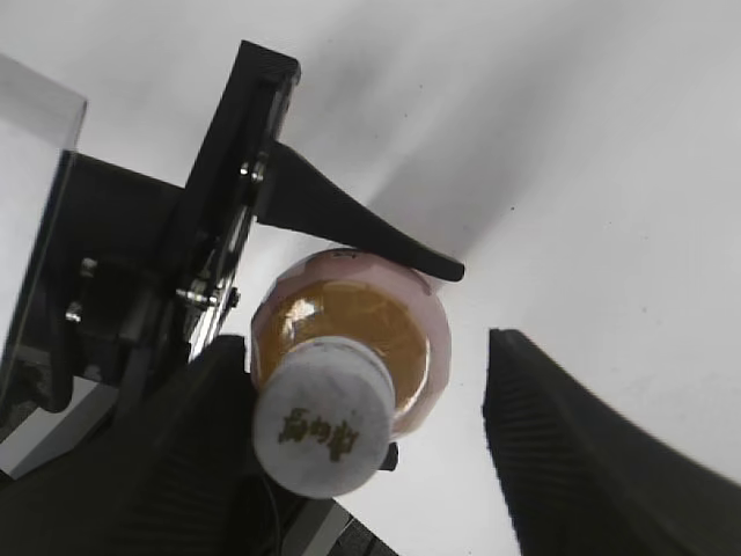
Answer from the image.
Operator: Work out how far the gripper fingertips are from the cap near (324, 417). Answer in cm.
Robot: Approx. 1.3 cm
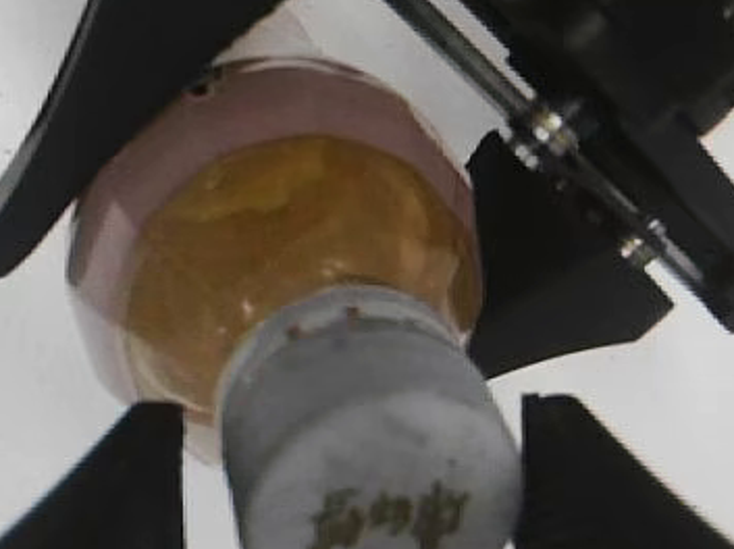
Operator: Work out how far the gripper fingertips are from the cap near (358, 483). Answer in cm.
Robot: Approx. 2.2 cm
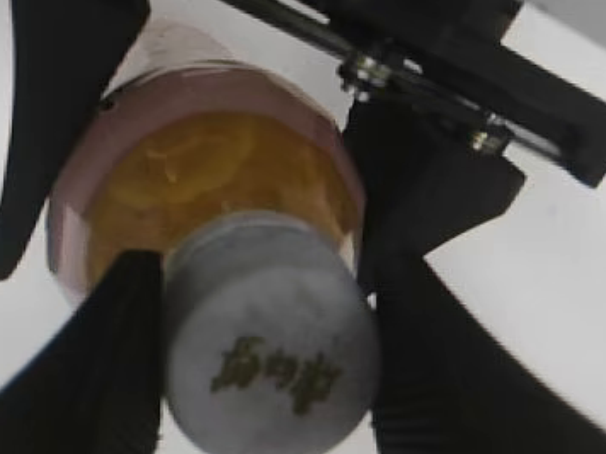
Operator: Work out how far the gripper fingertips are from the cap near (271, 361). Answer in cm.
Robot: Approx. 1.3 cm
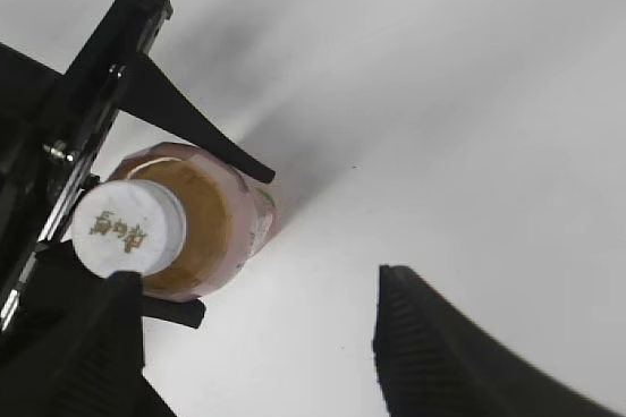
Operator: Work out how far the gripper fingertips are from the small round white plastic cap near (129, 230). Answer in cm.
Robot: Approx. 6.2 cm
